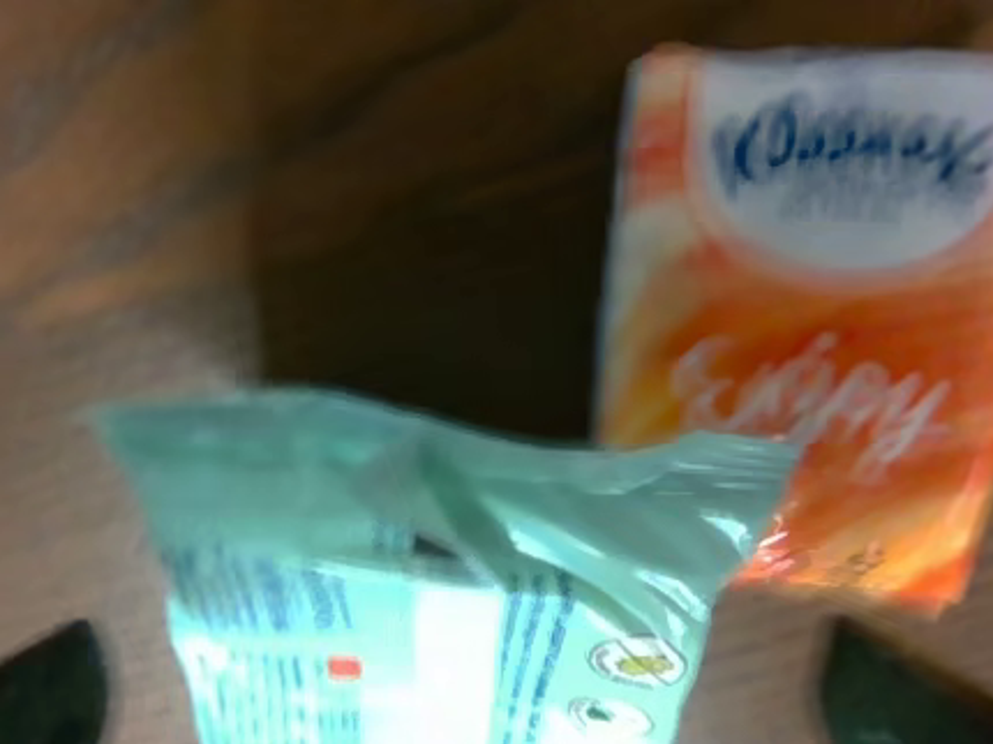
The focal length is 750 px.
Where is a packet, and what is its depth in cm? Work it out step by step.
Pixel: (844, 186)
Edge pixels: (779, 582), (869, 54)
Apparent span = sqrt((869 - 779)^2 + (582 - 54)^2) = 536 px
Actual span ≈ 6.6 cm
Distance from the camera = focal length * actual span / apparent span = 750 * 6.6 / 536 = 9.2 cm
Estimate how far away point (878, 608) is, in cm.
14.3
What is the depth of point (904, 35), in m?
0.11
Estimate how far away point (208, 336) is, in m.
0.13
